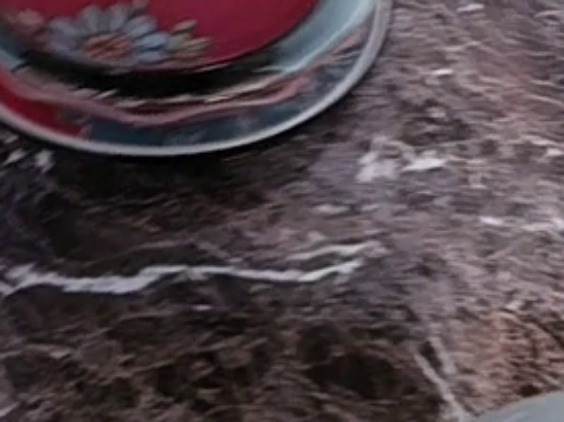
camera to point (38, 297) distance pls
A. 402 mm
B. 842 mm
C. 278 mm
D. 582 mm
C.
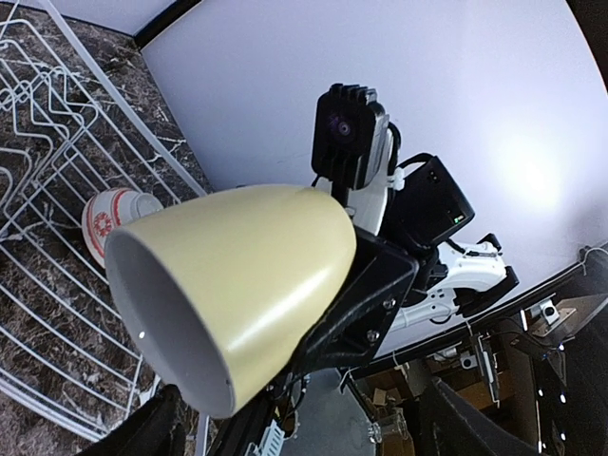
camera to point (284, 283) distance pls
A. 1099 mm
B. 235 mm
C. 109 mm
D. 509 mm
C.
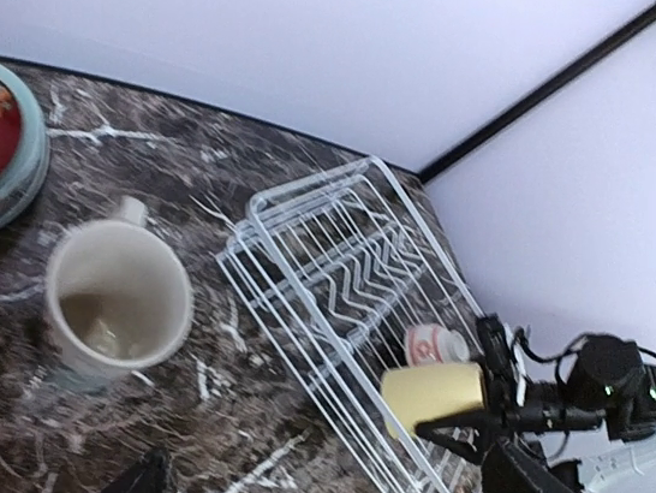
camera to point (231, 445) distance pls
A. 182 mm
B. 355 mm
B.
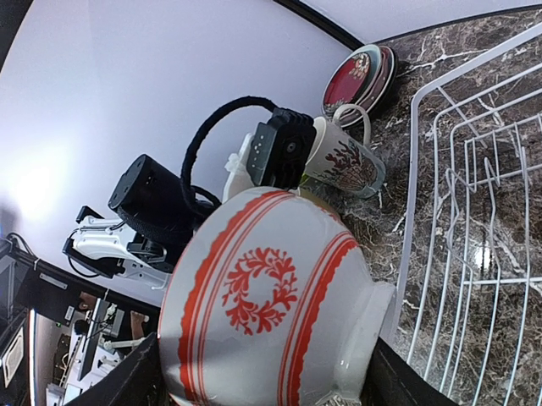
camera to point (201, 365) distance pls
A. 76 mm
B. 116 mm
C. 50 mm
A.
